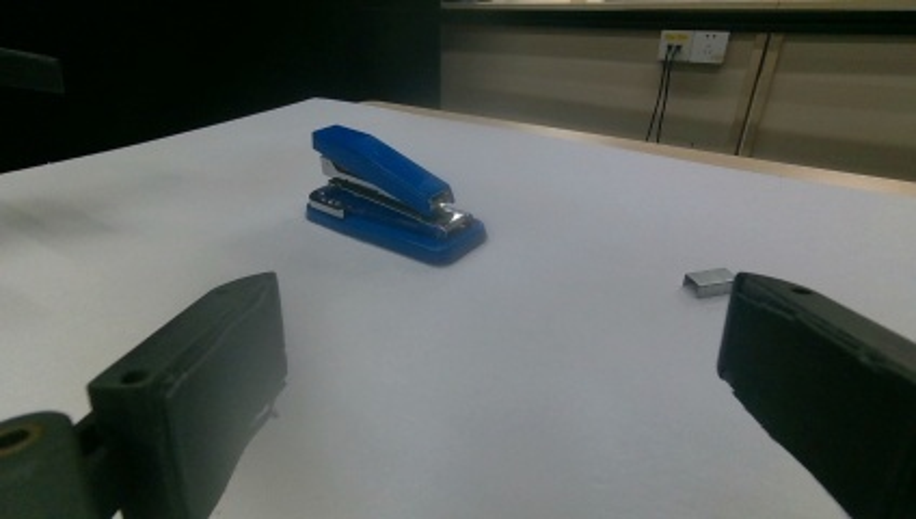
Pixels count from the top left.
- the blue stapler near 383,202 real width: 0.06 metres
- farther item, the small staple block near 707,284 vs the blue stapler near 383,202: the blue stapler
